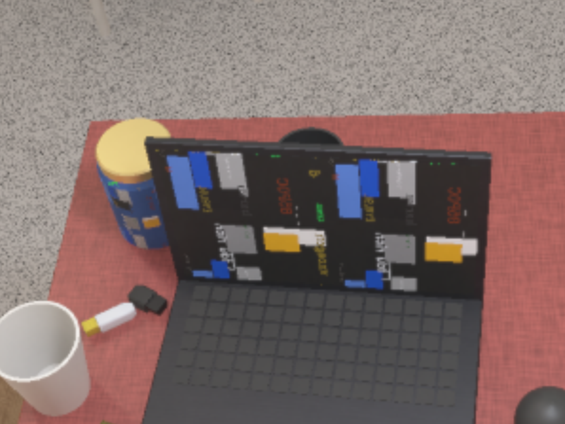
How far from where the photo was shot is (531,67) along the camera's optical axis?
250.3 cm

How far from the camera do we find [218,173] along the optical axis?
0.99 meters

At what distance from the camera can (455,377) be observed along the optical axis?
3.303 ft

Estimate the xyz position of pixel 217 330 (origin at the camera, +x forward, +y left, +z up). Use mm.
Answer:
(1068, 63, -114)

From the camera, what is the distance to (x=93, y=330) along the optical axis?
1.09 m

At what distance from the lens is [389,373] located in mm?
1017

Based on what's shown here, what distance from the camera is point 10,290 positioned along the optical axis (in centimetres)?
227.7

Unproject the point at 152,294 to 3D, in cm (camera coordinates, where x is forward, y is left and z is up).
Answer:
(109.9, 12.8, -8.2)

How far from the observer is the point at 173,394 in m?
1.03

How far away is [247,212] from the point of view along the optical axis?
40.34 inches

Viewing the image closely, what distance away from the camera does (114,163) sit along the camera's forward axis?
1.07m
